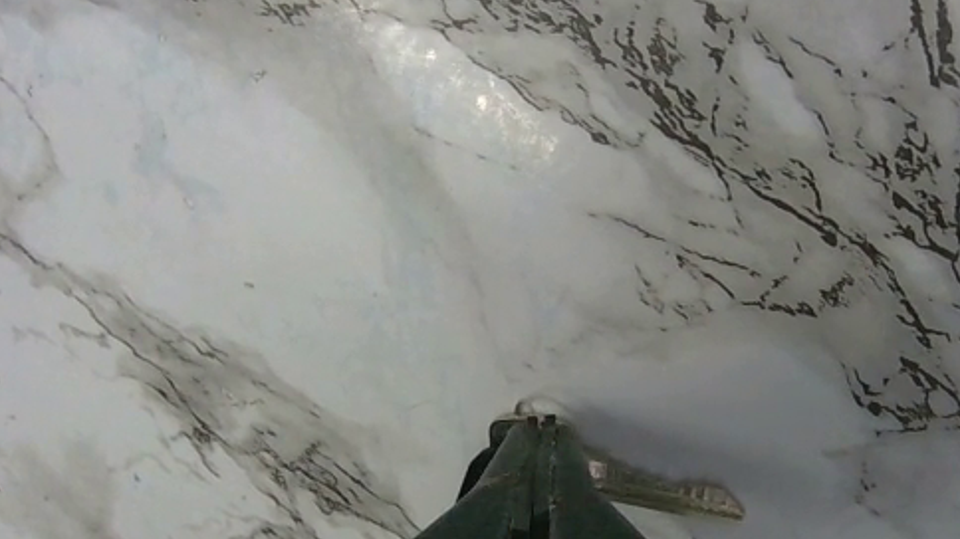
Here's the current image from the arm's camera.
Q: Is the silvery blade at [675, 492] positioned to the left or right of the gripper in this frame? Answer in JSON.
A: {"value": "right"}
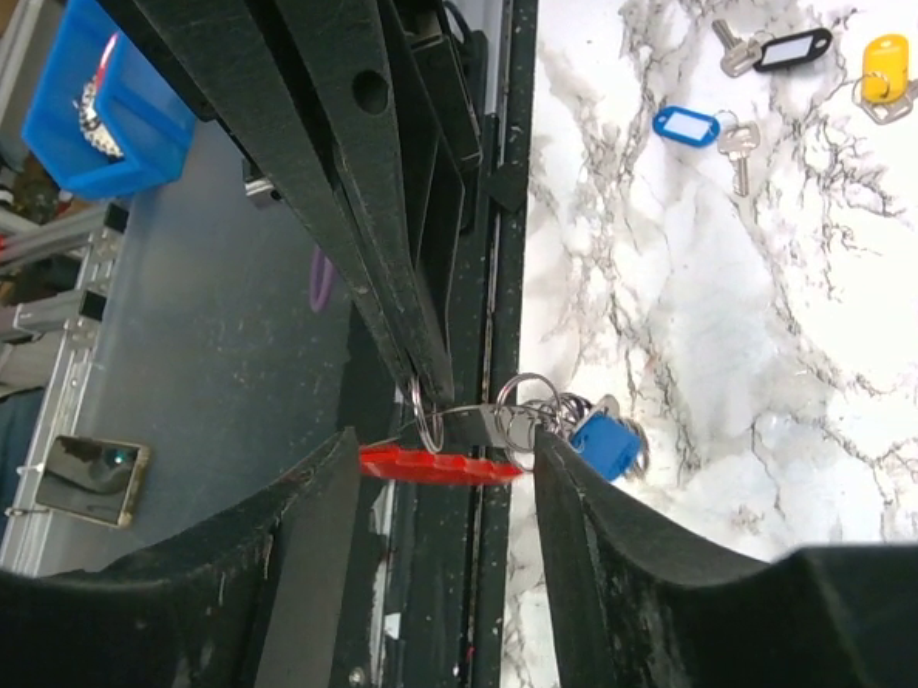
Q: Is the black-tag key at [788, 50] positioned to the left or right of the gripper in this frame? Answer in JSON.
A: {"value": "right"}
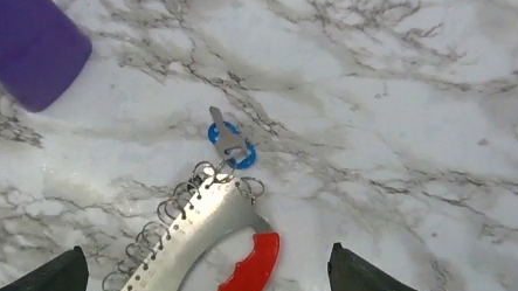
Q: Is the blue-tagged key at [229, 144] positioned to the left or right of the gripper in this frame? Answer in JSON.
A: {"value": "right"}
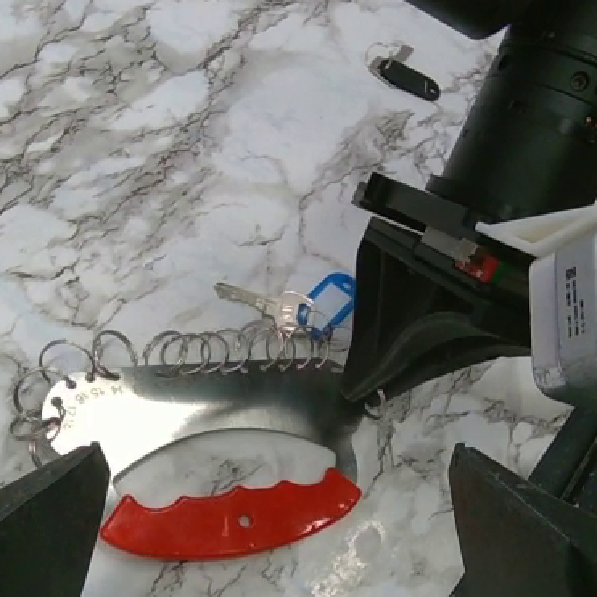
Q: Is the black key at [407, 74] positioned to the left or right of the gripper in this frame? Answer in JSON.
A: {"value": "right"}
